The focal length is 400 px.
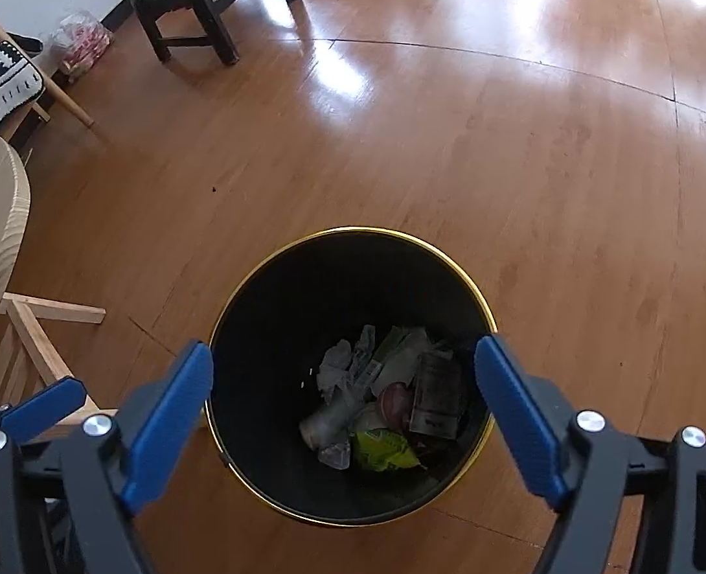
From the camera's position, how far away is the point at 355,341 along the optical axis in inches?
21.14

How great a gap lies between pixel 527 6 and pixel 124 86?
1364 mm

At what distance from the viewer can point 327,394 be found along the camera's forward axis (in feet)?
1.660

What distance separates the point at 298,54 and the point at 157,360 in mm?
796

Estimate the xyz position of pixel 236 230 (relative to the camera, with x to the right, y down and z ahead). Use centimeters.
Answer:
(-22.1, -10.4, 72.4)

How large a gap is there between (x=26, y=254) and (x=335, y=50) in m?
1.161

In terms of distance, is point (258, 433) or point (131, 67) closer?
point (258, 433)

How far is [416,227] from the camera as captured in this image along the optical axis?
2.030ft

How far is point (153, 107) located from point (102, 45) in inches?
38.56

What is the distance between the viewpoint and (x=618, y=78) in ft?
1.942

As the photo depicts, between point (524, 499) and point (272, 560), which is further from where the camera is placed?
point (272, 560)

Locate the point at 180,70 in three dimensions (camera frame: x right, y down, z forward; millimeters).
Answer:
(-554, -675, 1044)

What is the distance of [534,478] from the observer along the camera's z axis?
74 millimetres

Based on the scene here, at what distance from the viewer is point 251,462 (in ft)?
1.049

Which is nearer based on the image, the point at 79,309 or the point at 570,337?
the point at 570,337

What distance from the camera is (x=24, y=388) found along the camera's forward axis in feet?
1.474

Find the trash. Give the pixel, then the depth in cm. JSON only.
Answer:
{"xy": [383, 412], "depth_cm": 46.9}

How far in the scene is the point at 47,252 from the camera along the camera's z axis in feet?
3.070
